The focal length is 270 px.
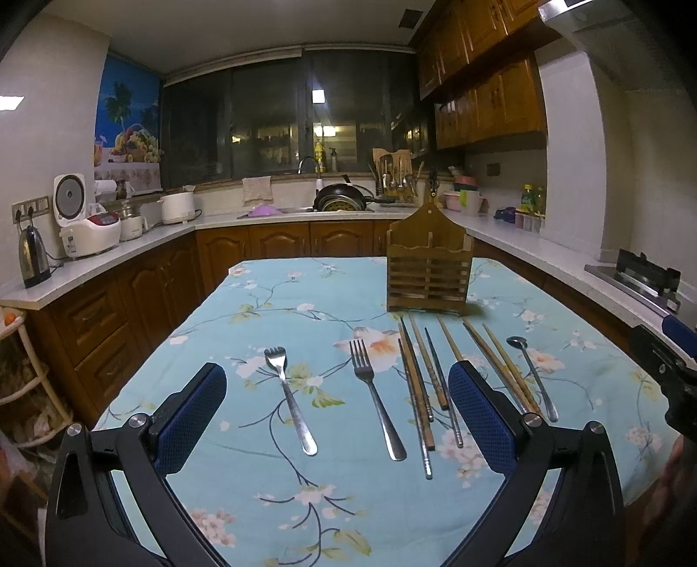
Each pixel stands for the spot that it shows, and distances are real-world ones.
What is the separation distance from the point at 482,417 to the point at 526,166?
1698mm

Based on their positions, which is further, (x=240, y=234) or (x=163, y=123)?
(x=163, y=123)

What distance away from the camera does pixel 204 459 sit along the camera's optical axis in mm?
184

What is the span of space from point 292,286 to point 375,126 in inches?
73.20

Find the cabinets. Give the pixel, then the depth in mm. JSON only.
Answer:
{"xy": [279, 240], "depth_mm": 1474}

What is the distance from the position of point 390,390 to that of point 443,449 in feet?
0.318

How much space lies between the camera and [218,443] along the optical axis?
0.671 ft

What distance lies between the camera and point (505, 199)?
4.696 ft

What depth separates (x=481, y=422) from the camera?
0.240 feet

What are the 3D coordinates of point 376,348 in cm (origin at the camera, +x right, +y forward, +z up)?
(5.6, 35.8, -8.4)

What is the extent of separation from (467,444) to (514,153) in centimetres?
174.8

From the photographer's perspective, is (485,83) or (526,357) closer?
(526,357)

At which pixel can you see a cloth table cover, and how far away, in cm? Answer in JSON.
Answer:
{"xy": [270, 470], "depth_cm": 18.4}

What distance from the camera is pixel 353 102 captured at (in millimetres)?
1802

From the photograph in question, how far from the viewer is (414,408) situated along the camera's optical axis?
25.0cm

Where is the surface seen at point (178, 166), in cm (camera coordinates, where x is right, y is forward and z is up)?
(-138.9, 191.7, 105.9)

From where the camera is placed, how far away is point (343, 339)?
1.245 feet

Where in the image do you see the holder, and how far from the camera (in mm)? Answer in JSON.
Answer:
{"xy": [429, 279], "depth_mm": 429}

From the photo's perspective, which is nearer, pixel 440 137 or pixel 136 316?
pixel 136 316

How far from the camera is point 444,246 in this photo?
0.456m
